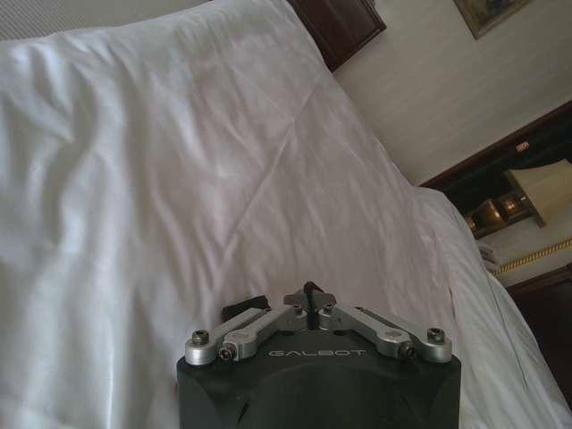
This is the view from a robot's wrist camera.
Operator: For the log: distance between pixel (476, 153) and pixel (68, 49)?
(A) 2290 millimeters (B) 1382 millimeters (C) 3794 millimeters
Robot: C
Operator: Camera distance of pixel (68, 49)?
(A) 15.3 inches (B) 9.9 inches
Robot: A
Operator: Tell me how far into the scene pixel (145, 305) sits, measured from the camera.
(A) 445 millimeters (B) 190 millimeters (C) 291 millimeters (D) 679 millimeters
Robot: C
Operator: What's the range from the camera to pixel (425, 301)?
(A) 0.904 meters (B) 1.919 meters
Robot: A
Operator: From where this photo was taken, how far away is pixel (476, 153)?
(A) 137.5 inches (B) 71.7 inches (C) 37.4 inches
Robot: A
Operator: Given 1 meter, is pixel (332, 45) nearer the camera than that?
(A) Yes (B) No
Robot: B
